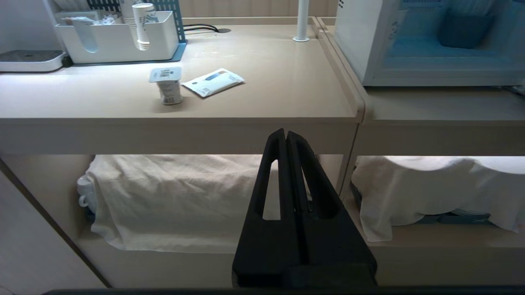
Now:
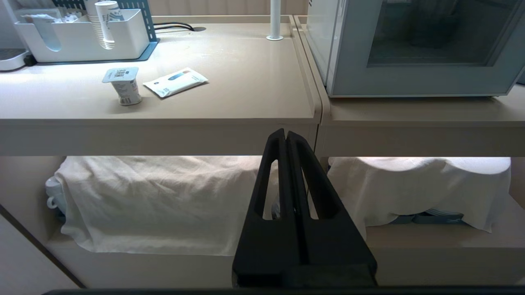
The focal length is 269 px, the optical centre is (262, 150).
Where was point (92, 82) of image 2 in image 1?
[129, 83]
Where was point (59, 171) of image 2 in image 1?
[90, 170]
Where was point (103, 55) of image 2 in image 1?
[138, 56]
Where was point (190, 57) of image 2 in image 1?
[222, 58]
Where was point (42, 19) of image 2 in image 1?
[81, 21]
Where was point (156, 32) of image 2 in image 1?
[185, 33]
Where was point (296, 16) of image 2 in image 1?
[319, 18]
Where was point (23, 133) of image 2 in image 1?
[70, 131]
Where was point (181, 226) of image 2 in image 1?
[209, 225]
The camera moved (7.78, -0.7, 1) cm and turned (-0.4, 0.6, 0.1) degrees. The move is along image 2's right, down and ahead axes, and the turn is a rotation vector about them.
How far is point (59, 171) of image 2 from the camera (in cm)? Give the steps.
Same point in image 1: (90, 170)
Lens distortion: small
Without the rotation = (90, 170) rotated by (0.4, -0.6, -0.1) degrees = (86, 169)
Shift in x = 86 − 59 = 27 px
Pixels from centre = 86 − 262 = -176 px
Depth = (focal length × move right − pixels from centre × move ahead) ÷ shift = (269 × 7.78 − (-176) × 1) ÷ 27 = (2092.82 − (-176)) ÷ 27 = 2268.82 ÷ 27 = 84.0 cm
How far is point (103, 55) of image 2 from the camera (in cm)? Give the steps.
Same point in image 1: (138, 56)
Lens distortion: small
Without the rotation = (138, 56) rotated by (0.4, -0.6, -0.1) degrees = (134, 54)
Shift in x = 134 − 103 = 31 px
Pixels from centre = 134 − 262 = -128 px
Depth = (focal length × move right − pixels from centre × move ahead) ÷ shift = (269 × 7.78 − (-128) × 1) ÷ 31 = (2092.82 − (-128)) ÷ 31 = 2220.82 ÷ 31 = 71.6 cm
